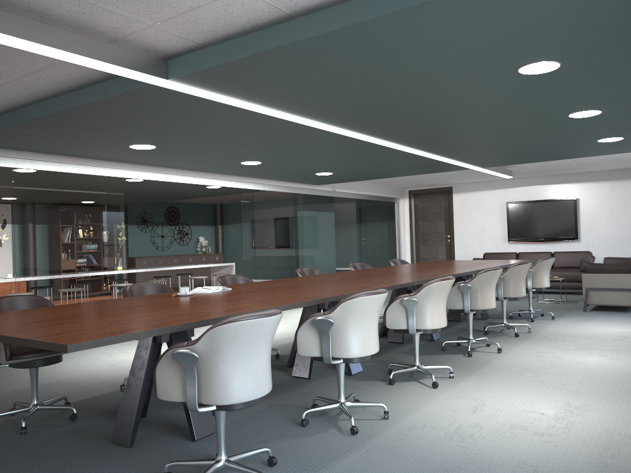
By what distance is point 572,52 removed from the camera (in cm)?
298

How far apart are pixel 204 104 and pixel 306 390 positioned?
2.13m

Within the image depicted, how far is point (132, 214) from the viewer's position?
13.5m

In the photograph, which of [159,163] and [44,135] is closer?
[44,135]

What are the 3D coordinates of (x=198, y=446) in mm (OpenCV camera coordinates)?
(-605, 1091, 2833)

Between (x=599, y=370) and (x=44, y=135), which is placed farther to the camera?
(x=44, y=135)

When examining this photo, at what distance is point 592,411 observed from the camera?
3186 mm

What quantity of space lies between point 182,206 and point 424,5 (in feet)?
42.9

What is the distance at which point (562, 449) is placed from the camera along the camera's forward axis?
104 inches

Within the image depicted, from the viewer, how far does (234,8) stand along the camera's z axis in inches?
105

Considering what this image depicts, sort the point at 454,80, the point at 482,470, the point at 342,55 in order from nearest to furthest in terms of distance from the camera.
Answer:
the point at 482,470 → the point at 342,55 → the point at 454,80

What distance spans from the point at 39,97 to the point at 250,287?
213 centimetres

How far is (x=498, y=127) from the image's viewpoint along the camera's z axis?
5000 mm

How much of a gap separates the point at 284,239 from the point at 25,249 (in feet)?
13.7

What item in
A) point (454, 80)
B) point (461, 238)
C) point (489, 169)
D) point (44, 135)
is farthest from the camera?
point (461, 238)

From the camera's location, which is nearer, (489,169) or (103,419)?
(103,419)

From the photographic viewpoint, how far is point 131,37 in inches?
117

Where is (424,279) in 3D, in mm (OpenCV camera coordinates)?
(898, 352, 4487)

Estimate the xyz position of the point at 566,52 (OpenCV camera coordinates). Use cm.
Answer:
(137, -101, 298)

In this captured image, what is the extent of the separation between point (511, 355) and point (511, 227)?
22.1 ft

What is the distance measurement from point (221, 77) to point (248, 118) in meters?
1.07

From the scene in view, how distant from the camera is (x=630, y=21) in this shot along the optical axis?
8.44 ft

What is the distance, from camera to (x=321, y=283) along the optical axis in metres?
4.39
